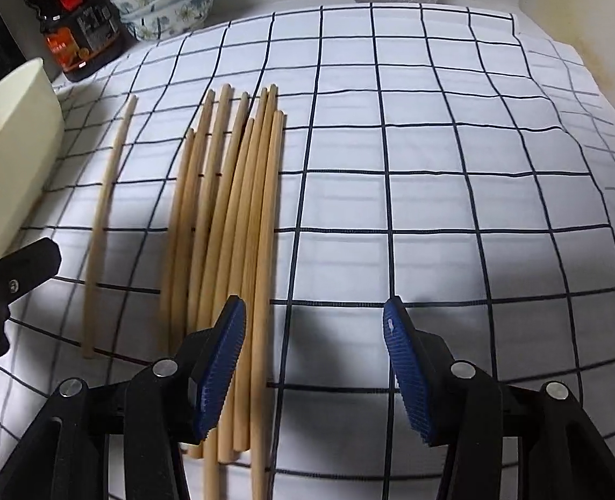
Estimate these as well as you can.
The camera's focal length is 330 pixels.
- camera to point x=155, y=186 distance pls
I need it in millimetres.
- Estimated at 202 mm.
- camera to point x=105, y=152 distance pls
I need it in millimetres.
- Estimated at 231 mm.
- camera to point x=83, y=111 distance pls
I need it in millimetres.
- Estimated at 272 mm.
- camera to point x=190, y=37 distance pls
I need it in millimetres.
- Estimated at 274 mm.
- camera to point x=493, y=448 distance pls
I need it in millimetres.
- Estimated at 51 mm.
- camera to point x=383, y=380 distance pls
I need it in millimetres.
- Estimated at 131 mm.
